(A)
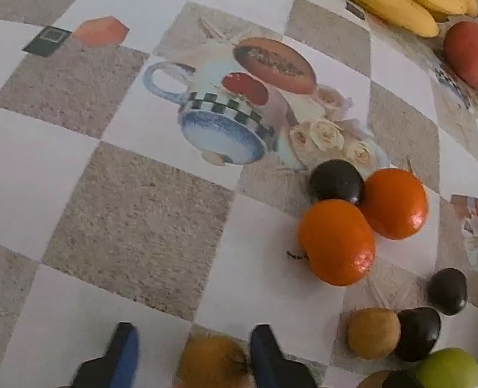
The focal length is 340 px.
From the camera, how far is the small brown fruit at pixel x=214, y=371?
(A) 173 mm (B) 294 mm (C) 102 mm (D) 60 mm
(C) 102 mm
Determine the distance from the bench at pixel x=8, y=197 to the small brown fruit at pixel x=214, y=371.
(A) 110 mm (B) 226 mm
(A) 110 mm
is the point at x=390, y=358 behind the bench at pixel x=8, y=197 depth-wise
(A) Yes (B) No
(A) Yes
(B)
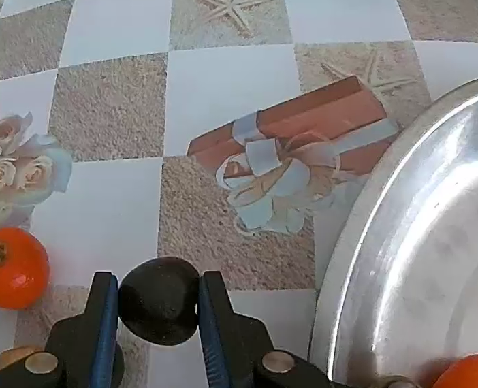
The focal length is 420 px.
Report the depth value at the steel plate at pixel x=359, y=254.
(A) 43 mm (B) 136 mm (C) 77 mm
(B) 136 mm
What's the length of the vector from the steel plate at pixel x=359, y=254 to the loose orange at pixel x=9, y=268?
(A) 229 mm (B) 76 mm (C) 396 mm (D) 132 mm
(D) 132 mm
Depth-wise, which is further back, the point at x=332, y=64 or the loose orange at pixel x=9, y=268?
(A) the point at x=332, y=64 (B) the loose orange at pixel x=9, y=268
(A) the point at x=332, y=64
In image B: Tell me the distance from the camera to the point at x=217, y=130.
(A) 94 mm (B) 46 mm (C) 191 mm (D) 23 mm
(C) 191 mm
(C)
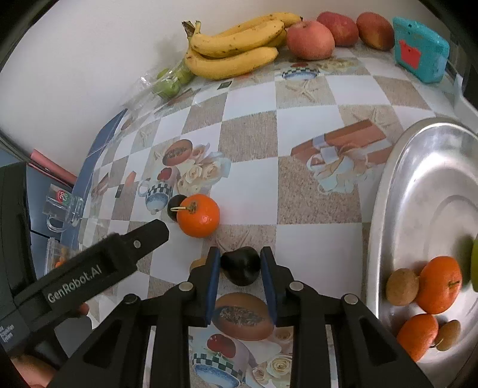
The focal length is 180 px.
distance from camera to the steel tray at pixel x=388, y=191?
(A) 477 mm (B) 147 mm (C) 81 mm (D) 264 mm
(C) 81 mm
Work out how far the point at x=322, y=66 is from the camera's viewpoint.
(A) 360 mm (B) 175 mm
(B) 175 mm
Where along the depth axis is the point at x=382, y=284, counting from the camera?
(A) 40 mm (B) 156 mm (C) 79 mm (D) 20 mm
(C) 79 mm
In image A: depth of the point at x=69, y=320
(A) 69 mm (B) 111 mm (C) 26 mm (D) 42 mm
(B) 111 mm
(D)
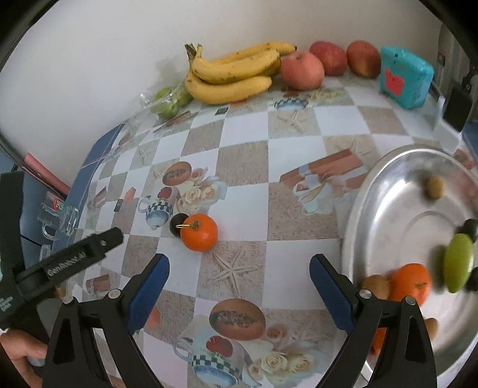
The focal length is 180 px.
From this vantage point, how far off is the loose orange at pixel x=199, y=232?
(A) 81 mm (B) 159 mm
(B) 159 mm
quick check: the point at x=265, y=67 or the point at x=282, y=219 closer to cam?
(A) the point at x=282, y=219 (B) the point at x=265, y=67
(A) the point at x=282, y=219
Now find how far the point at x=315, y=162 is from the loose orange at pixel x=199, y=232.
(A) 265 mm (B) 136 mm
(B) 136 mm
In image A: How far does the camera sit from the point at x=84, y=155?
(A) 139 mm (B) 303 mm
(A) 139 mm
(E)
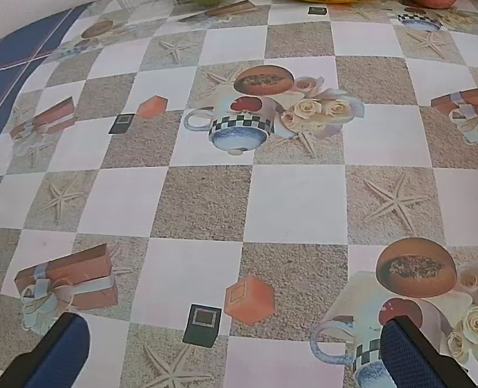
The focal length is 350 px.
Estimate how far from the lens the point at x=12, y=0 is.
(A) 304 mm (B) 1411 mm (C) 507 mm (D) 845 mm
(C) 507 mm
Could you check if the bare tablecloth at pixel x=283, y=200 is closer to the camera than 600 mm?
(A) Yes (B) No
(A) Yes
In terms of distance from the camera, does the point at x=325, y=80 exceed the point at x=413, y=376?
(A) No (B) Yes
(B) Yes
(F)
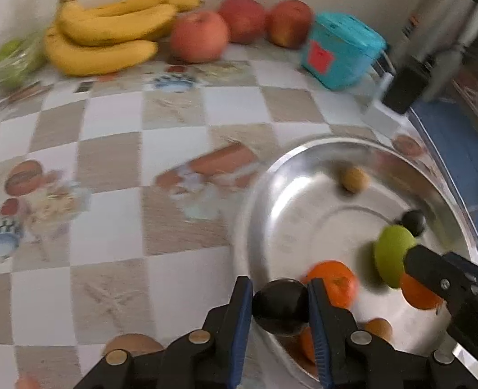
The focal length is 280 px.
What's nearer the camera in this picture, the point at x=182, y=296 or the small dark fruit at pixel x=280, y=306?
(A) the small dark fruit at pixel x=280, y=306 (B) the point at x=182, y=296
(A) the small dark fruit at pixel x=280, y=306
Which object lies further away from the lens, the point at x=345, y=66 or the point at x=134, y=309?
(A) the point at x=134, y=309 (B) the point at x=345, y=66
(B) the point at x=345, y=66
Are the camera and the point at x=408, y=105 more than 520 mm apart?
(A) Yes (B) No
(B) No
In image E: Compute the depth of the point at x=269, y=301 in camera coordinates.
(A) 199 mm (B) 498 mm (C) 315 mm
(A) 199 mm
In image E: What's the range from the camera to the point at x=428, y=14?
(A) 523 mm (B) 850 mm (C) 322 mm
(C) 322 mm
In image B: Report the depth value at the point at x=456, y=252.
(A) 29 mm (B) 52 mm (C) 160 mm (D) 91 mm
(C) 160 mm
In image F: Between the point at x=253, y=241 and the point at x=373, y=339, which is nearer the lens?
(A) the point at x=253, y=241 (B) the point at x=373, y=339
(B) the point at x=373, y=339
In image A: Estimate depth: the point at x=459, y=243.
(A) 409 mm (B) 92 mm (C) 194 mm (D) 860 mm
(C) 194 mm
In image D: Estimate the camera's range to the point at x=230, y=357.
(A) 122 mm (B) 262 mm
(A) 122 mm
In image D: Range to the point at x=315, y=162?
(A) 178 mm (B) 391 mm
(A) 178 mm
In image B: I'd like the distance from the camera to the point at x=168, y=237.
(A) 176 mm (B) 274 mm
(A) 176 mm
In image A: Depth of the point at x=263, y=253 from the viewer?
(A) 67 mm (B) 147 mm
(B) 147 mm
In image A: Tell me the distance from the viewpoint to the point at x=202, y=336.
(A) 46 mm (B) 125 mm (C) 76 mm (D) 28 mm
(B) 125 mm
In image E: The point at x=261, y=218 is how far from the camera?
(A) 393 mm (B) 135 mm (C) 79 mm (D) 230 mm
(D) 230 mm
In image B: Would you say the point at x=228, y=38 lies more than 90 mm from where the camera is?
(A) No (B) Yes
(B) Yes
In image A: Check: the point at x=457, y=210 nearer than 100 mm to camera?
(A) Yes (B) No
(B) No
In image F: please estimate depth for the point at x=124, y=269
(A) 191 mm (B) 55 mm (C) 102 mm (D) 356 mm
(A) 191 mm
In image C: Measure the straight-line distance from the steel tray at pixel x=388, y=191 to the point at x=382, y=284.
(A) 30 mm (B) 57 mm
(B) 57 mm
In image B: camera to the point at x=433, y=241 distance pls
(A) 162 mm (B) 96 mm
(A) 162 mm
